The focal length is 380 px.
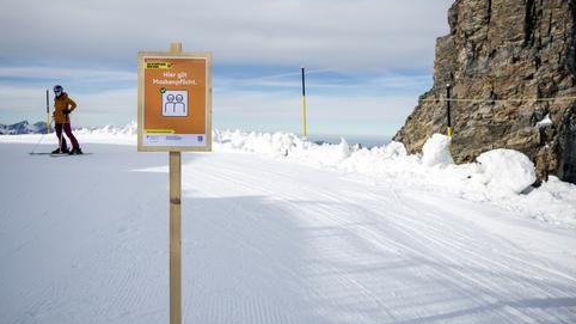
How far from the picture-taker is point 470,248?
240 inches

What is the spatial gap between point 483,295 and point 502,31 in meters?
30.1

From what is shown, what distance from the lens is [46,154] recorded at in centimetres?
1095

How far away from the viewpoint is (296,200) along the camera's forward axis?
772 cm

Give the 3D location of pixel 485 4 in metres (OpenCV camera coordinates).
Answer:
(15.18, -12.24, 30.16)

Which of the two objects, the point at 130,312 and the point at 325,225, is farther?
the point at 325,225

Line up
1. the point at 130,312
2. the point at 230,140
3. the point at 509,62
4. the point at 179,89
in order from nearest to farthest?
the point at 179,89 < the point at 130,312 < the point at 230,140 < the point at 509,62

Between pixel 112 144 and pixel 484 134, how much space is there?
24.3m

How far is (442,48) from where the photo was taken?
111 feet

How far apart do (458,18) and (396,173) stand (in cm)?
2626

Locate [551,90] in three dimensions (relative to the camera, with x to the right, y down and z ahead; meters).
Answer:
(17.40, -4.80, 26.46)

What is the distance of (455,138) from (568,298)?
25.7 metres

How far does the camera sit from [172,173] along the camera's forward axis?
301 cm

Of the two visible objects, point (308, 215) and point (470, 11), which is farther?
point (470, 11)

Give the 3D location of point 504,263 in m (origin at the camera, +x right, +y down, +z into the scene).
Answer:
(3.03, 1.43, 5.66)

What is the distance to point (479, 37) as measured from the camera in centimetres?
2992

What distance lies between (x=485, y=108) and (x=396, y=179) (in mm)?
21497

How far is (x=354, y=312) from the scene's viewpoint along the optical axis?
13.1 ft

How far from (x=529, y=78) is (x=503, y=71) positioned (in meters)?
1.82

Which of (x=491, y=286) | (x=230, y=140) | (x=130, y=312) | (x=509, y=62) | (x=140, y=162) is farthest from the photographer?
(x=509, y=62)

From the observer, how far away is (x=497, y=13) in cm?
2961

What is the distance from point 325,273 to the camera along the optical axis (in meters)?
4.77

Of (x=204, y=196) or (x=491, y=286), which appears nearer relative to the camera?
(x=491, y=286)
